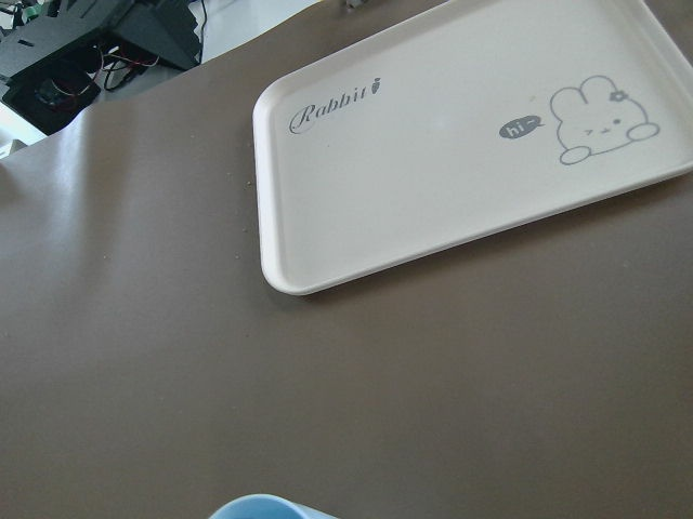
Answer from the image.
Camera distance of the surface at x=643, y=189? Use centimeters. around 30.4 centimeters
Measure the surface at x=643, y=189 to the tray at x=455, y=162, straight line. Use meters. around 0.120 meters
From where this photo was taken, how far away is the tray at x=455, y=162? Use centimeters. around 36.1 centimeters
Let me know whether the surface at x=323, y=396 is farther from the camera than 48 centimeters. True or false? false
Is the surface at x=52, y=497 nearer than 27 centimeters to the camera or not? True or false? false
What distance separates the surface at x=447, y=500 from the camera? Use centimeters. around 27.2 centimeters
